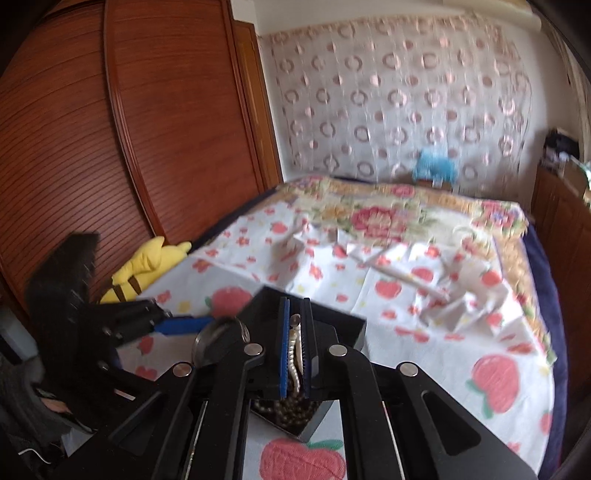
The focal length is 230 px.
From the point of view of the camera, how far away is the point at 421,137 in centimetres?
147.4

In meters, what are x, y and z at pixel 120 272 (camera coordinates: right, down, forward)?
(-0.528, 0.071, 0.539)

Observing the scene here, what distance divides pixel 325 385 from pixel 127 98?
103.2cm

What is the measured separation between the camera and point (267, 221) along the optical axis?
1.01m

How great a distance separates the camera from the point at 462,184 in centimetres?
143.4

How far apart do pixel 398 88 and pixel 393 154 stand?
0.58 meters

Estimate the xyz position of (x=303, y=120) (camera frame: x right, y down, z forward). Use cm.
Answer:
(8.6, -120.1, 189.9)

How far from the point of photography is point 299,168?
7.336ft

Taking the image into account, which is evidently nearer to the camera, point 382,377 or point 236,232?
point 382,377

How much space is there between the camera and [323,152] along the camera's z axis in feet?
6.58

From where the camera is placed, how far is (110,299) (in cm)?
49.1

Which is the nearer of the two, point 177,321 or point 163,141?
point 177,321

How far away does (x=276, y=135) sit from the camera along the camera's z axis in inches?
83.75

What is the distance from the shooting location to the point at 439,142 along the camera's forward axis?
141.2cm

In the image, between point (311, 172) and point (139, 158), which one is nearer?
point (139, 158)

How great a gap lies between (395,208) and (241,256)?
0.76 metres

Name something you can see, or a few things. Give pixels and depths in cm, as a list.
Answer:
- curtain [388, 92]: 138.0 cm

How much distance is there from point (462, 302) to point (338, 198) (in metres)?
0.88
